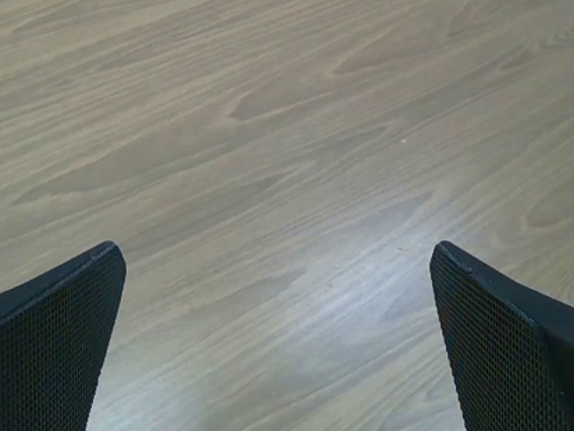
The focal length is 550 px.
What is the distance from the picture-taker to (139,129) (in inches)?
18.28

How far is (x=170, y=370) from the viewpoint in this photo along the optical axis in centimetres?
39.6

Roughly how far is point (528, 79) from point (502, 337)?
503mm

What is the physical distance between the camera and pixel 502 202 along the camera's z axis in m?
0.477

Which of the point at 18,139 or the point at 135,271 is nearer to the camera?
the point at 135,271

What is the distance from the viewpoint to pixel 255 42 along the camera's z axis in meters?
0.512

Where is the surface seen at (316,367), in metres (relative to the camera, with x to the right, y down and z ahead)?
(0.022, 0.112, 0.408)

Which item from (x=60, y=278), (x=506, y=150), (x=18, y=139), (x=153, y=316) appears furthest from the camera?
(x=506, y=150)

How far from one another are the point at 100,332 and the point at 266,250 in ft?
0.996

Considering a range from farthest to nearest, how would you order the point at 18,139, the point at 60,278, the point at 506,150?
the point at 506,150, the point at 18,139, the point at 60,278

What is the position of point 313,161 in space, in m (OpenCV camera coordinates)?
(0.023, -0.047, 0.471)

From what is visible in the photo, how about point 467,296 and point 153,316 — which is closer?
point 467,296

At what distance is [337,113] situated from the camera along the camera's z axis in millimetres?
492

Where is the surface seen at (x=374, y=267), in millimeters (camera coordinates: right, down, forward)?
(71, 42, 442)

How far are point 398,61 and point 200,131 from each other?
0.205 meters

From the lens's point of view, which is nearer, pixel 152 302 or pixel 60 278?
pixel 60 278

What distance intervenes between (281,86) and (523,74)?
247mm

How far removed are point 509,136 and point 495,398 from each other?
44.8 centimetres

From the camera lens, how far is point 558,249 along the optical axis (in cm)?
46.6

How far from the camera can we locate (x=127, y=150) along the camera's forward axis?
1.495ft

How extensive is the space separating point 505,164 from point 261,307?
0.258m

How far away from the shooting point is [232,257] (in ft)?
1.417

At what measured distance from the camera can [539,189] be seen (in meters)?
0.486
